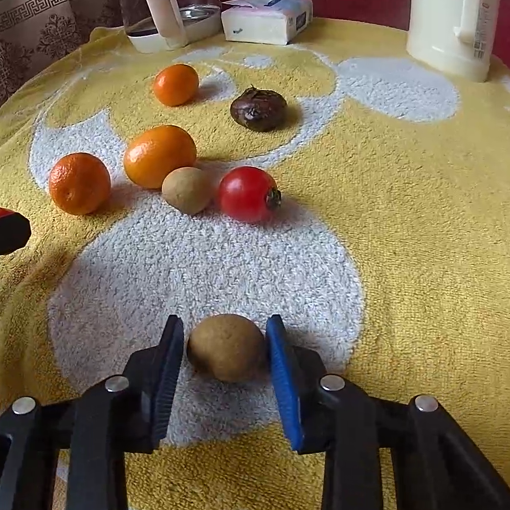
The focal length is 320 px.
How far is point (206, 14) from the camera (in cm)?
36.7
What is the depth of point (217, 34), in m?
0.39
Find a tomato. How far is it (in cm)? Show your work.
Pixel: (249, 193)
Opposite edges: (218, 194), (281, 194)
Apparent size = 281 − 218 = 63 px
True size ≈ 3.1 cm
Depth = focal length × true size / apparent size = 320 × 3.1 / 63 = 15.7 cm
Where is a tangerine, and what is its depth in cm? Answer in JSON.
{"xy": [78, 177], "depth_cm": 16.8}
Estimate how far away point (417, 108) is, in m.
0.21
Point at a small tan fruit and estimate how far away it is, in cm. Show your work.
Pixel: (186, 189)
Opposite edges: (167, 175), (209, 202)
Apparent size = √((209 − 167)² + (202 − 175)²) = 50 px
True size ≈ 2.7 cm
Depth = focal length × true size / apparent size = 320 × 2.7 / 50 = 17.3 cm
